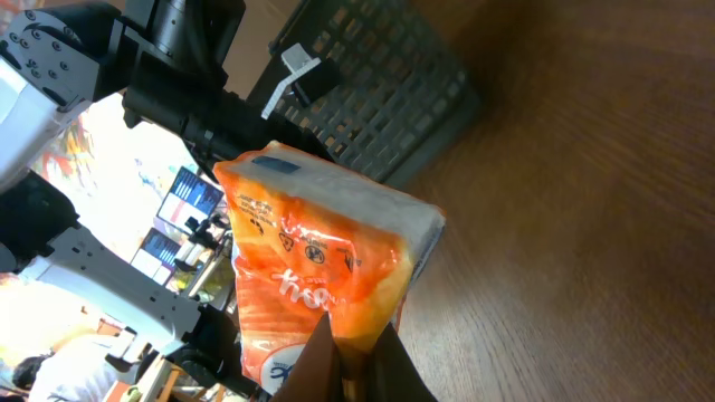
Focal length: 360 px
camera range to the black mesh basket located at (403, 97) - 520 millimetres
